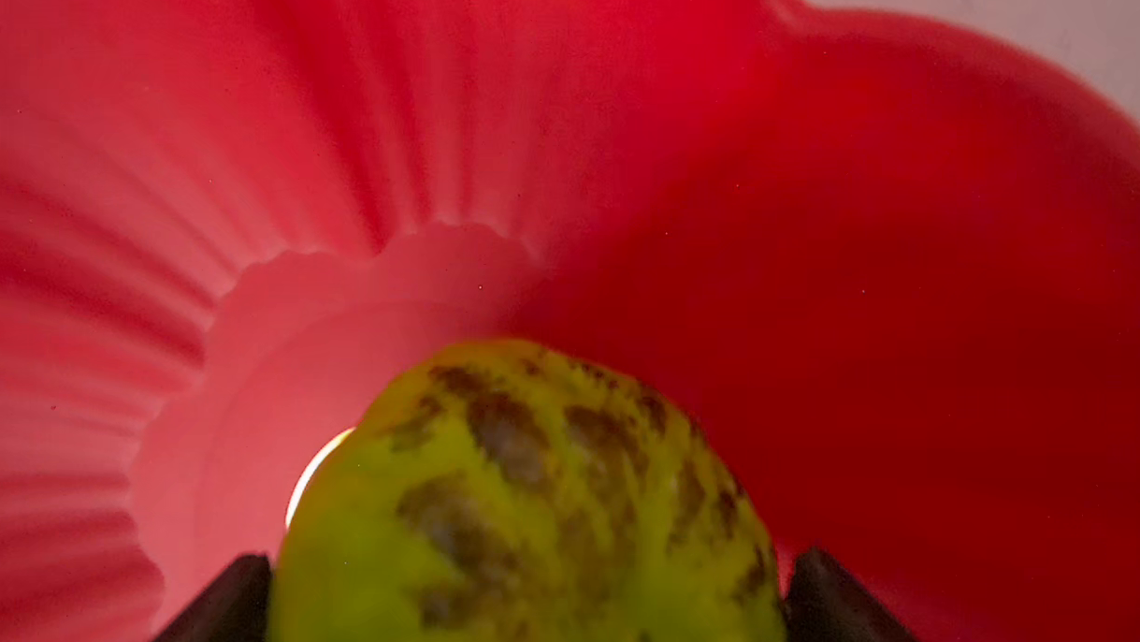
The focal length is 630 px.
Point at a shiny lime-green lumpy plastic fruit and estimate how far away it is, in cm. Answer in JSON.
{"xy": [524, 573], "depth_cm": 6.8}
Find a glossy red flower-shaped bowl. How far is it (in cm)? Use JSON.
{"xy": [352, 11], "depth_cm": 10.4}
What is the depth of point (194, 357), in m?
0.140
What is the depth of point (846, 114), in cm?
8.3
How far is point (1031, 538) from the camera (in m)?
0.087
